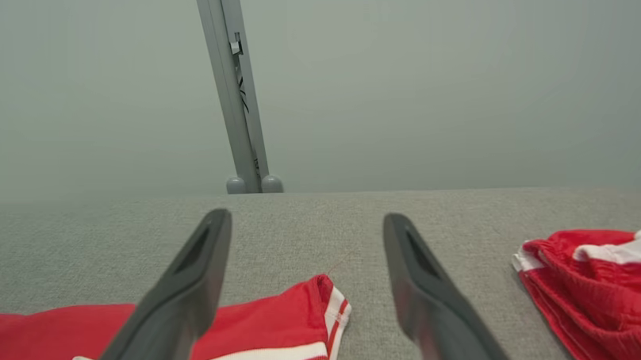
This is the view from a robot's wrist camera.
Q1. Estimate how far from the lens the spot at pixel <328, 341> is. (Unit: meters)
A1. 0.229 m

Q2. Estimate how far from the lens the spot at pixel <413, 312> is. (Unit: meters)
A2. 0.080 m

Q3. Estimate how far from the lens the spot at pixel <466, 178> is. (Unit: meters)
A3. 0.695 m

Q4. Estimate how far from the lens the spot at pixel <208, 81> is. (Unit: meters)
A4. 0.667 m

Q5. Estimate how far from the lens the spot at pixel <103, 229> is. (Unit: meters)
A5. 0.395 m

